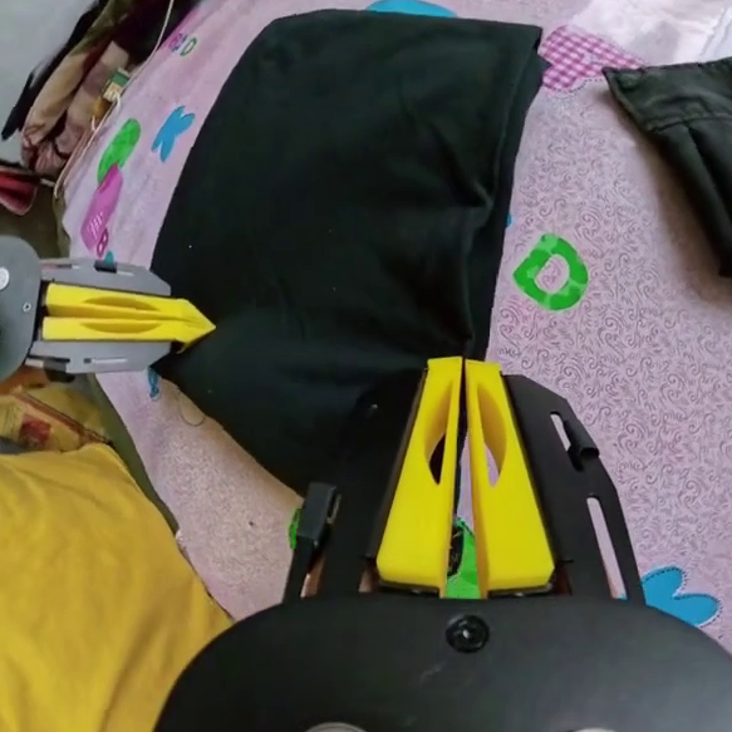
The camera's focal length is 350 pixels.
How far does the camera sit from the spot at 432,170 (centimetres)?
15.0 centimetres

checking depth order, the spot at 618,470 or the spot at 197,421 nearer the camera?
The spot at 618,470

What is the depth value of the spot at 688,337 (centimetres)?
11.8 centimetres

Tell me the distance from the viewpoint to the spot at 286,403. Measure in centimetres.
17.9 centimetres

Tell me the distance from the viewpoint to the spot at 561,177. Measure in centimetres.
14.6 centimetres

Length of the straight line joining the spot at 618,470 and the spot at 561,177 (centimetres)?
15.2 centimetres

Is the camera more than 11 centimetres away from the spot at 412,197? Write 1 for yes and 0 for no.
1

